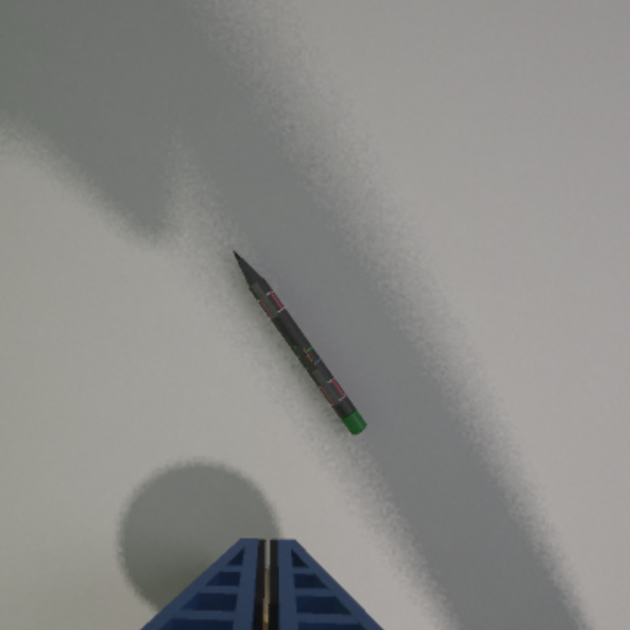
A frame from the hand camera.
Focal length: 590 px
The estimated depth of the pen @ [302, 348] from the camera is 312 mm.
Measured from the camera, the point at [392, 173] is 327 mm away.
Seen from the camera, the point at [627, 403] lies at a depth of 331 mm.
